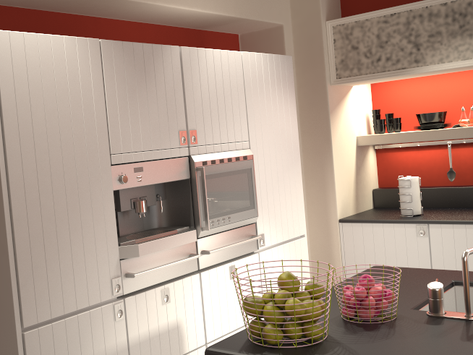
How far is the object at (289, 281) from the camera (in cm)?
219.3
